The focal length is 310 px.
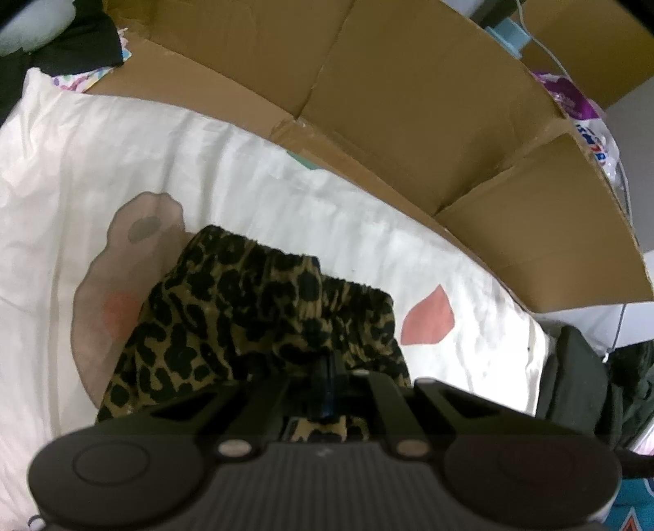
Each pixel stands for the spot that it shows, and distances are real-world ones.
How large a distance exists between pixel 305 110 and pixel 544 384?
18.78 inches

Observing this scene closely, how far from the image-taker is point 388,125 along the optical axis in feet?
0.957

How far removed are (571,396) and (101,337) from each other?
0.566 meters

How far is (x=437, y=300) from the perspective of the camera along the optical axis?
1.009 ft

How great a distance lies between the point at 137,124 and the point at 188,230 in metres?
0.144

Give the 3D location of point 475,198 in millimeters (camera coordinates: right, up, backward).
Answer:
(165, 97, -297)

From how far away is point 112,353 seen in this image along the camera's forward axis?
0.188 metres

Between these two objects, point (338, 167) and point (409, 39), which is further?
point (338, 167)

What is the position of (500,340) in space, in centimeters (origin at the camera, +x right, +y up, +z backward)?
(20.9, -6.6, -31.8)

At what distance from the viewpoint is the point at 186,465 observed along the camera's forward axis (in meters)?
0.052

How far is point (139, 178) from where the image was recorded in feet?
0.740

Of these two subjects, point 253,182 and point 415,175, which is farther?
point 415,175

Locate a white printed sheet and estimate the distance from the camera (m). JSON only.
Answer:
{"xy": [123, 163], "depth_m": 0.222}

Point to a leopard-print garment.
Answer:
(262,311)

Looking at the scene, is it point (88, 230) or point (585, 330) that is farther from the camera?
point (585, 330)

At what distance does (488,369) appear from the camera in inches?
12.07

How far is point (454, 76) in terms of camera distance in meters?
0.211

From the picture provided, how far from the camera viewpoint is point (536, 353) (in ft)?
1.123

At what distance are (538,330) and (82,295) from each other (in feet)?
1.740
